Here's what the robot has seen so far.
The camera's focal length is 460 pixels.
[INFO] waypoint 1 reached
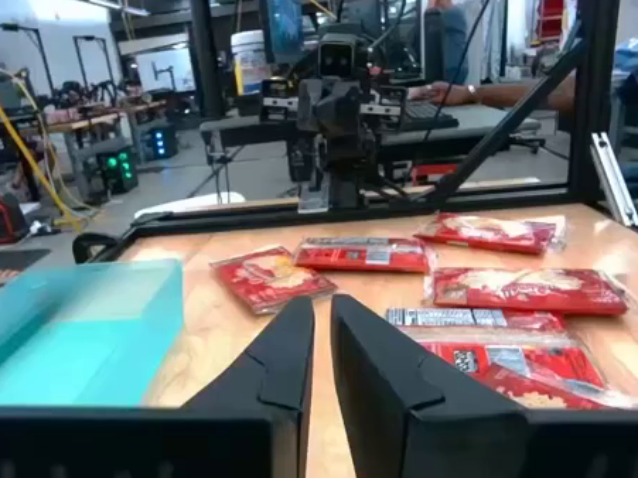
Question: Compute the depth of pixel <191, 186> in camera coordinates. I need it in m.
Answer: 4.752 m

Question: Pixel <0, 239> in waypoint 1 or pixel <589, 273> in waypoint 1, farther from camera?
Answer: pixel <0, 239> in waypoint 1

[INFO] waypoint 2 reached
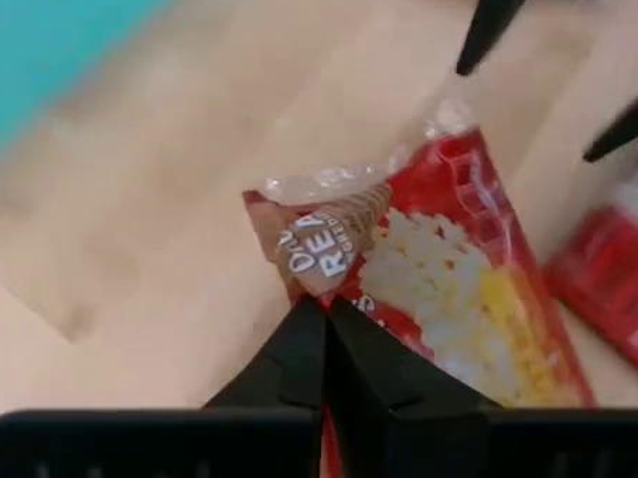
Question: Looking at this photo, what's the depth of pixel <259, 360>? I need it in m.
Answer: 0.071 m

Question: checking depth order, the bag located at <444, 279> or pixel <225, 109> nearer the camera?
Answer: the bag located at <444, 279>

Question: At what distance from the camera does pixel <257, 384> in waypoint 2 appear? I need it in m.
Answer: 0.064 m

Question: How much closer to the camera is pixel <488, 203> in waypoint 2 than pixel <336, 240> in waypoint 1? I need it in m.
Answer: 0.490 m

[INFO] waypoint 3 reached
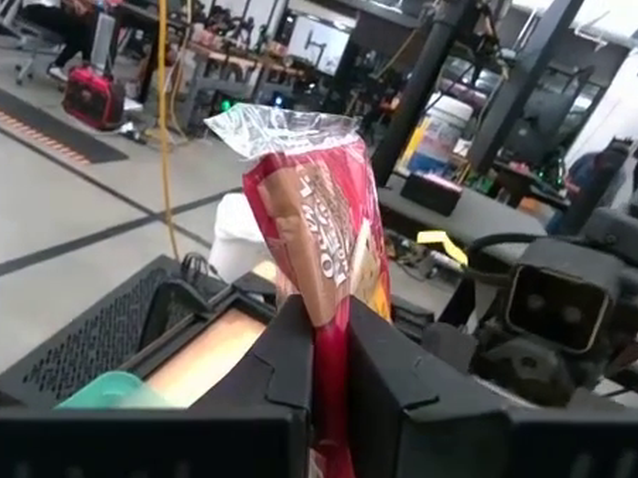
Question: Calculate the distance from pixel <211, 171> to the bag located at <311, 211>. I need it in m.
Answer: 3.813 m

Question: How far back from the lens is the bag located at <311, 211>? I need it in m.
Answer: 0.091 m

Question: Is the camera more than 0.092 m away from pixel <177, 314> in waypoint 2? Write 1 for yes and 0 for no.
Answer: 1

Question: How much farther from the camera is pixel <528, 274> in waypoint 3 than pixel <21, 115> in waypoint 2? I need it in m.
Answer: 0.072 m

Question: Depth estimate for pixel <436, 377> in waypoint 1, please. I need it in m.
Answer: 0.068 m

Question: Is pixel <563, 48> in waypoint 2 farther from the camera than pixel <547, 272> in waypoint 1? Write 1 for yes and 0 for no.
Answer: 0

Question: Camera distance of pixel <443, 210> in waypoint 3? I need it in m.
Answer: 0.940 m

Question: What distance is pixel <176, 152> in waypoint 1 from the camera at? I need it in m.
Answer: 6.105 m

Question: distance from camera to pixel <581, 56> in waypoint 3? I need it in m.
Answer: 4.408 m

